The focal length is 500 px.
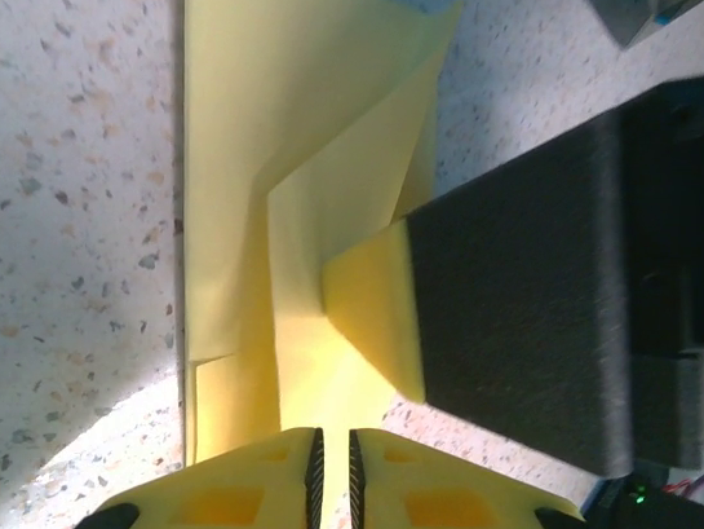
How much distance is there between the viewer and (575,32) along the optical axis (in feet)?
0.789

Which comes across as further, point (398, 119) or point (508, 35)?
point (508, 35)

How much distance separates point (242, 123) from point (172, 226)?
0.030m

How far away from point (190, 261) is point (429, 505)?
0.071m

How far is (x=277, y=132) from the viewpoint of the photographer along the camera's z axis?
12.6 centimetres

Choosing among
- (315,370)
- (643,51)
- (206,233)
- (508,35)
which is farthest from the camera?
(643,51)

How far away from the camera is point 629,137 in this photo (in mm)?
78

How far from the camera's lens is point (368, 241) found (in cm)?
10.0

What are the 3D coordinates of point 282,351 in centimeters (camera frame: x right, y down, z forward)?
(-1.8, 2.2, 12.9)

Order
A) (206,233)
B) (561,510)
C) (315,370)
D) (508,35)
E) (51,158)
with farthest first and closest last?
(508,35) > (315,370) > (206,233) > (51,158) > (561,510)

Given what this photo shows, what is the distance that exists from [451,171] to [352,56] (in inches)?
2.28

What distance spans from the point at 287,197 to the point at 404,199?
0.049 meters

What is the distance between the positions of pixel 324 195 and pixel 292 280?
0.078 feet

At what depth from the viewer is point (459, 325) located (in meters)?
0.084

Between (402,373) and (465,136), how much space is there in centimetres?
11.6

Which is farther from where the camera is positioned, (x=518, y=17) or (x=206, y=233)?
(x=518, y=17)

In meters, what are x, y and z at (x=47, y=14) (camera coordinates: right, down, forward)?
(-0.055, -0.045, 0.088)

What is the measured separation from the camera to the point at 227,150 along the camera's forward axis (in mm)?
116

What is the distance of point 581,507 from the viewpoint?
12.08 inches

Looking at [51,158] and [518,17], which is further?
[518,17]

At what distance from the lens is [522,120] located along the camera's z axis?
0.699 feet

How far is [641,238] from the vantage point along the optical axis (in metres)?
0.077

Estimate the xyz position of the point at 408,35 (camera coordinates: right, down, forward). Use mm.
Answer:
(18, -71, 157)
